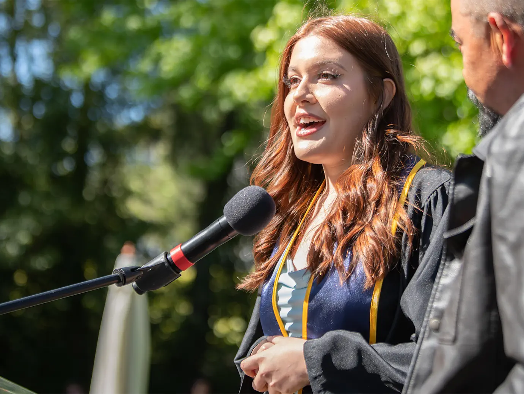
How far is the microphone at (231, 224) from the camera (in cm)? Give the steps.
Opposite edges: (139, 294), (268, 194)
True size across the line of sight ≈ 22.2 cm
Size in pixels = √((268 − 139)² + (294 − 194)²) = 163 px
Focal length ≈ 2190 px
Distance = focal length × true size ÷ size in pixels = 2190 × 22.2 ÷ 163 = 298.3 cm
